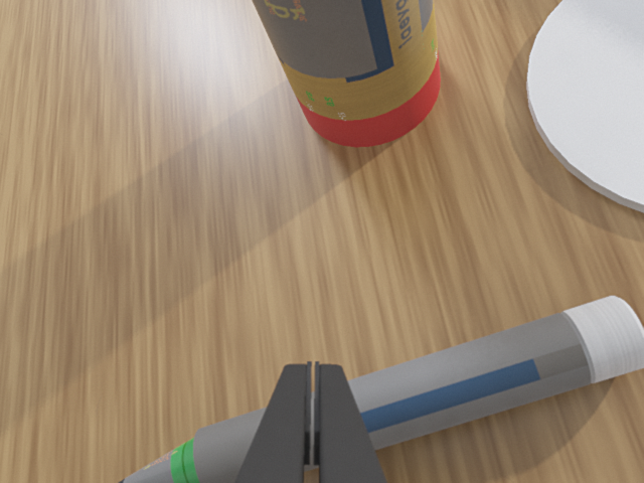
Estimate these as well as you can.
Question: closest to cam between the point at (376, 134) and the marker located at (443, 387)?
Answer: The marker located at (443, 387)

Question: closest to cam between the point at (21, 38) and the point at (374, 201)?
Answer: The point at (374, 201)

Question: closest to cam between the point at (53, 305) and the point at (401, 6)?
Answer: The point at (401, 6)

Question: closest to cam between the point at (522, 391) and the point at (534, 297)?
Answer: The point at (522, 391)

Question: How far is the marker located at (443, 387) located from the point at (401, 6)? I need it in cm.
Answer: Approx. 9.2cm

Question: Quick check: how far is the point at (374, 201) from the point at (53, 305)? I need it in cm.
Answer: Approx. 11.2cm

